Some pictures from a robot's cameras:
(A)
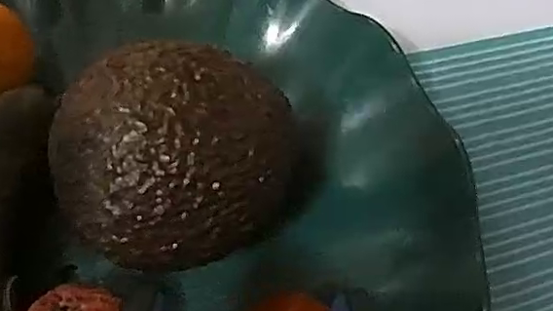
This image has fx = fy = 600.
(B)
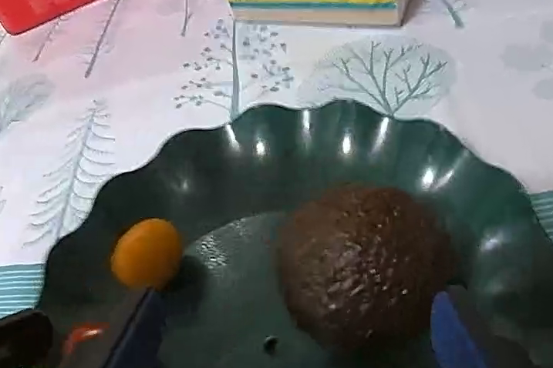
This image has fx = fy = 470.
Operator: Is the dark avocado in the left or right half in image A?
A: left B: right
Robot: A
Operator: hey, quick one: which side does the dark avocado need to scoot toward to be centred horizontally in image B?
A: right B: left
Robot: B
